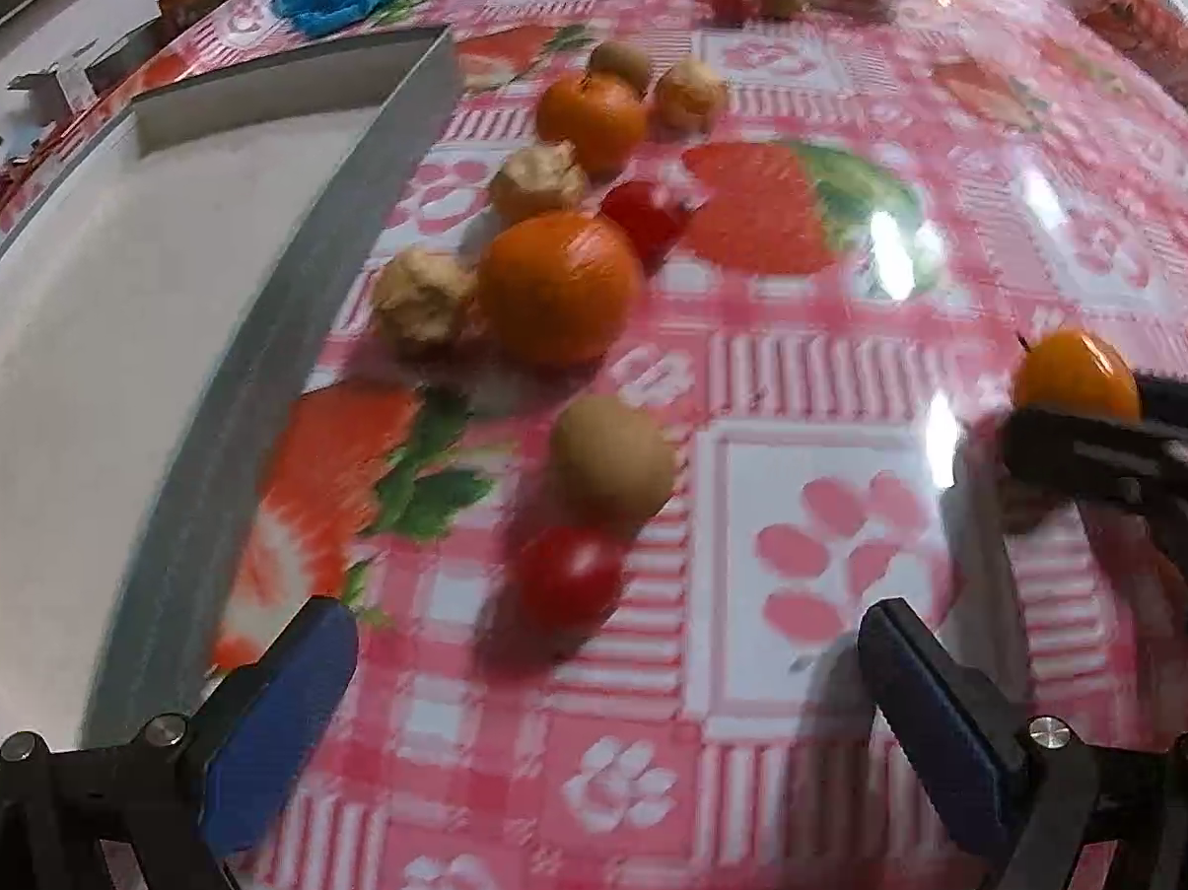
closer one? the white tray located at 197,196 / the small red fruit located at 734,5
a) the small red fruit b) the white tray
b
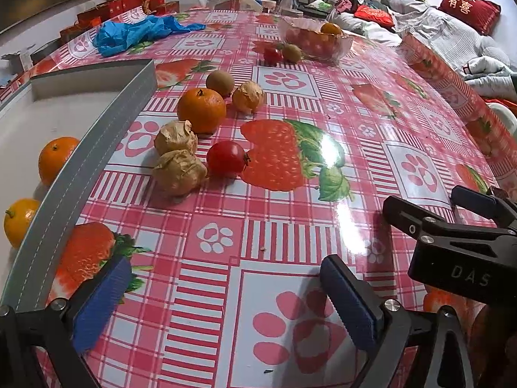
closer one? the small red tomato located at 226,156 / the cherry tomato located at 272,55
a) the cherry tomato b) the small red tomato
b
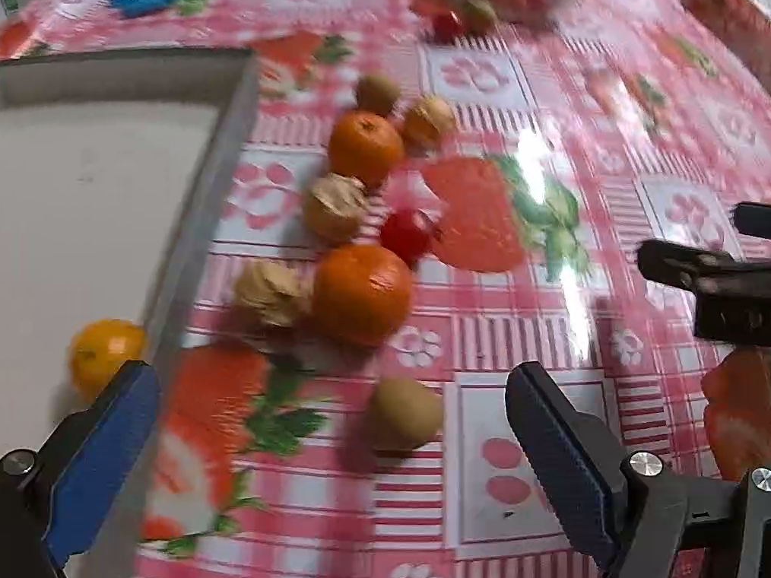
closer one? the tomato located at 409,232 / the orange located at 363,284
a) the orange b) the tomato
a
